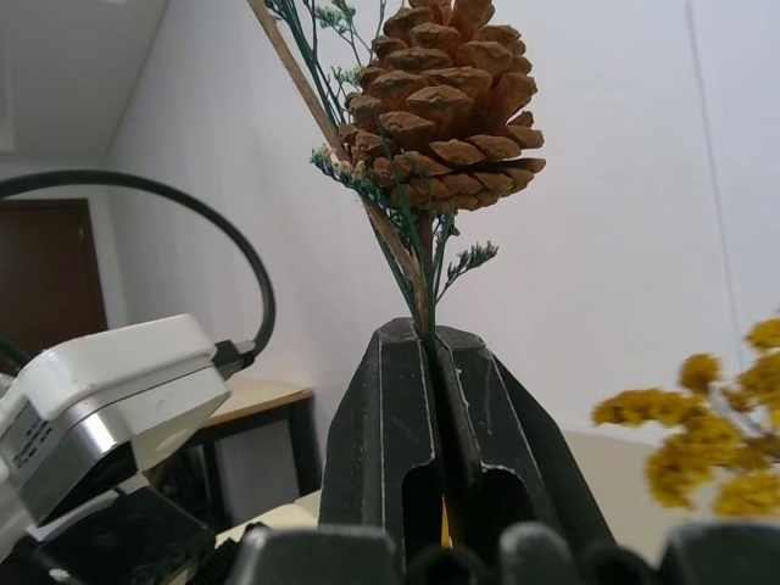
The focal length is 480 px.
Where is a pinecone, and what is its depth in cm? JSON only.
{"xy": [445, 84], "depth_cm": 8.9}
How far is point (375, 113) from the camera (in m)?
0.092
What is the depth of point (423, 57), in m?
0.090
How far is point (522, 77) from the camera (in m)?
0.091
